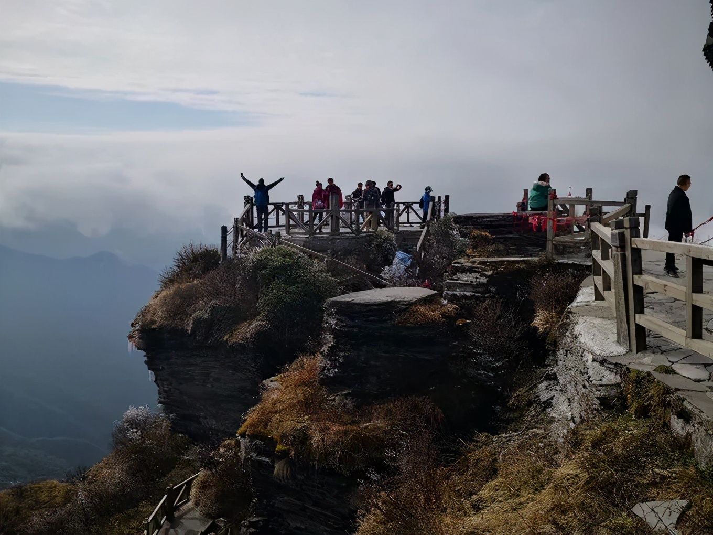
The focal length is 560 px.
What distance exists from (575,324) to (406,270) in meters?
10.4

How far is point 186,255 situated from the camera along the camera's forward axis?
2105 centimetres

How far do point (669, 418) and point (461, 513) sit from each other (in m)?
2.78

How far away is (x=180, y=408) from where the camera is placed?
754 inches

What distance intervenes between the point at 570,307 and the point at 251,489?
8.79 metres

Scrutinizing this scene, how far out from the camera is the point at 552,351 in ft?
27.7

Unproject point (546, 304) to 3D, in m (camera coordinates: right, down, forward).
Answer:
(3.47, 0.68, 10.19)

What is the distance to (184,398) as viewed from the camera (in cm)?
1888

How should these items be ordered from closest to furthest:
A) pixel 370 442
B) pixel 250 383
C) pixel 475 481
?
pixel 475 481, pixel 370 442, pixel 250 383

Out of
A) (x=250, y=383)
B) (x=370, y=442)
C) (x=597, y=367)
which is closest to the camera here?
(x=597, y=367)

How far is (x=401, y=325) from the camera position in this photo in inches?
432

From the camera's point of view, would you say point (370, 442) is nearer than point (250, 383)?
Yes

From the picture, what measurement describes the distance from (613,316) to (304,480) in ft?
20.6

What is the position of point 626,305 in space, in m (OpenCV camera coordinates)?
(3.00, 0.42, 6.19)

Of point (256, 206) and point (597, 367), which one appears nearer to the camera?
point (597, 367)

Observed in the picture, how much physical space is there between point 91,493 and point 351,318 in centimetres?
1274

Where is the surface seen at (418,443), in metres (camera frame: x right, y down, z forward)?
(1.03, 2.92, 9.21)

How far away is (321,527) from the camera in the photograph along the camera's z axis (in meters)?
10.4

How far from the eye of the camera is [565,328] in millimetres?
7914

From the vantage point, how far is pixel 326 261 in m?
18.0

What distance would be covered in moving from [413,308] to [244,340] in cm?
654

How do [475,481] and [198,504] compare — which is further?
[198,504]

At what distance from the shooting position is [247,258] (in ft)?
56.6
